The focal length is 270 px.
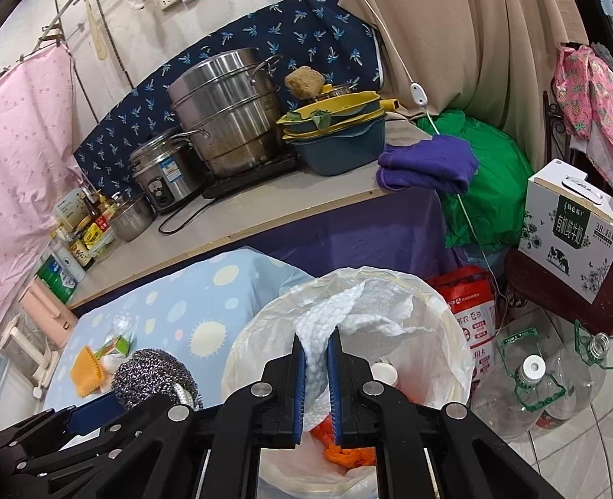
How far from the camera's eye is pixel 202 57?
2.411 feet

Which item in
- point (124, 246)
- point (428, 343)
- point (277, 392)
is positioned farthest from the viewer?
point (124, 246)

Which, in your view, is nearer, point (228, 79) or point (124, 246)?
point (228, 79)

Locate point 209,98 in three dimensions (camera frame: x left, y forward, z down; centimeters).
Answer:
(23.3, 54.2, -36.6)

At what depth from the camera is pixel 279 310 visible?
0.32m

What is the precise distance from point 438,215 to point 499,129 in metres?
0.59

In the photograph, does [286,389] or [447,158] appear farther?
[447,158]

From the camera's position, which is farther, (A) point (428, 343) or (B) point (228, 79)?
(B) point (228, 79)

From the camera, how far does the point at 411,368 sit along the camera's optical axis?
0.34 metres

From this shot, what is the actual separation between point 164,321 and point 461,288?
759 millimetres

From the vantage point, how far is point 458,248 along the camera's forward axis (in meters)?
0.63

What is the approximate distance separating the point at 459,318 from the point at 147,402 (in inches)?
31.04

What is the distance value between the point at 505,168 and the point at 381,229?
0.37m

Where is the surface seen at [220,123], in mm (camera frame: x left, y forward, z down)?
(209, 575, -306)

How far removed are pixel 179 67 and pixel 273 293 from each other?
0.91 m

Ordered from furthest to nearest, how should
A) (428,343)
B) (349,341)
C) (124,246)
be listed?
1. (124,246)
2. (428,343)
3. (349,341)

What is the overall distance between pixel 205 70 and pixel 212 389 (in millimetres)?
649

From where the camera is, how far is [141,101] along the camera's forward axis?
32.06 inches

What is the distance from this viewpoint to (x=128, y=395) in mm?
124

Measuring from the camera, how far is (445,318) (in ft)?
0.73

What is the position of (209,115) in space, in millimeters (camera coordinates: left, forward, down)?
(237, 567, -330)

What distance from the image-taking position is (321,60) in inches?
28.75

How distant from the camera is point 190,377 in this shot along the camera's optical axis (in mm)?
151
